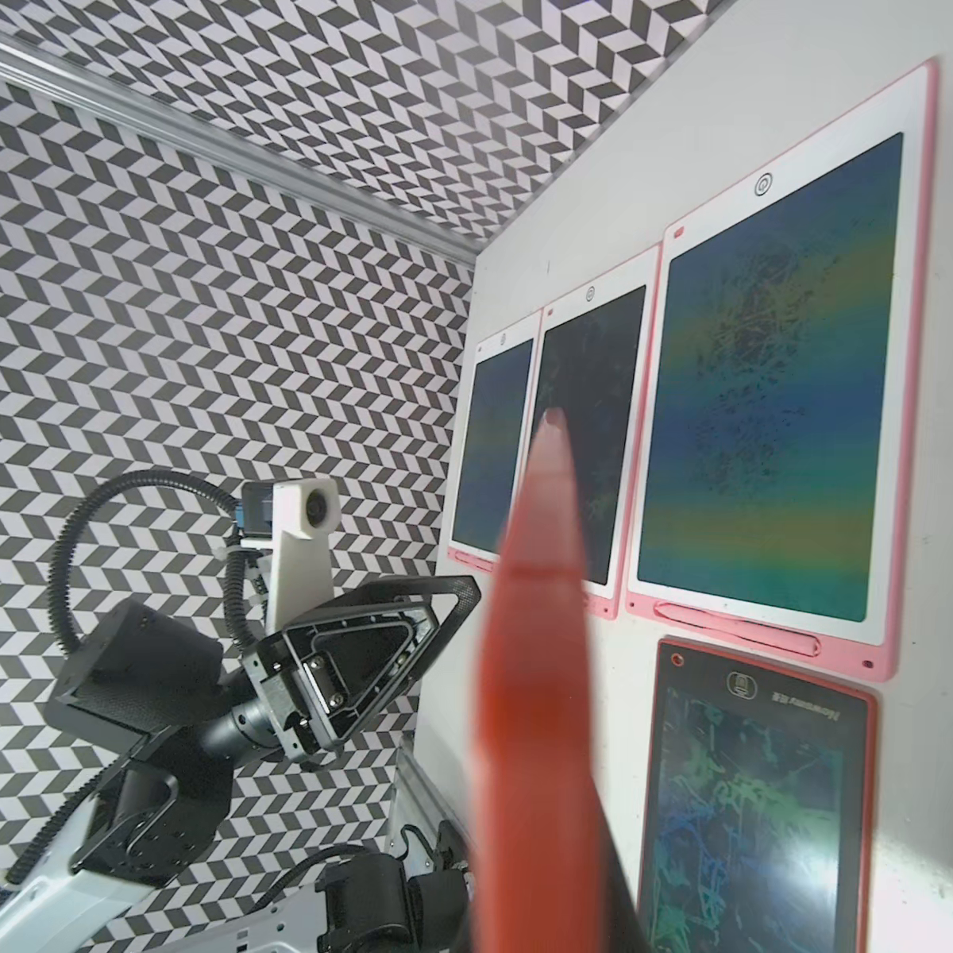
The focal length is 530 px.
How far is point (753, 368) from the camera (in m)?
0.30
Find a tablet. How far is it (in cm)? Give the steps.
Position in the image: (774, 458)
Edge pixels: (760, 650), (796, 147)
Apparent size = √((796 - 760)² + (650 - 147)²) = 504 px
True size ≈ 26.0 cm
Distance = focal length × true size / apparent size = 530 × 26.0 / 504 = 27.3 cm
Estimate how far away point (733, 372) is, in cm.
31.2
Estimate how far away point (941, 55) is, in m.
0.24
